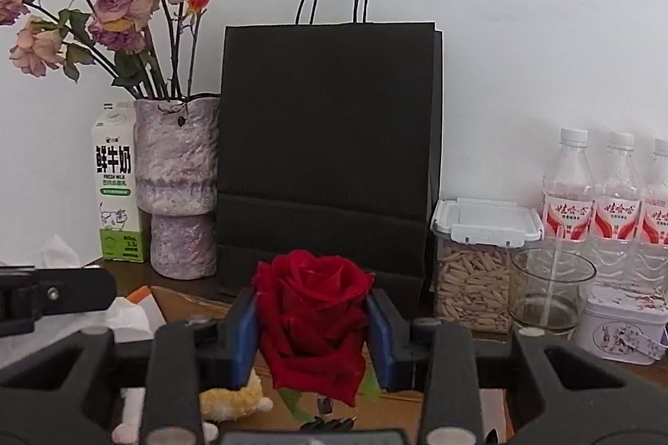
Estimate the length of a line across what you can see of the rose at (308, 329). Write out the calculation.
Actual size ≈ 3.8 cm
Opposite edges: (303, 390), (314, 257)
Apparent size = √((314 − 303)² + (390 − 257)²) = 133 px
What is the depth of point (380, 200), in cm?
49.6
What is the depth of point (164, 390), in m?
0.068
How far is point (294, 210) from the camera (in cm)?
53.9
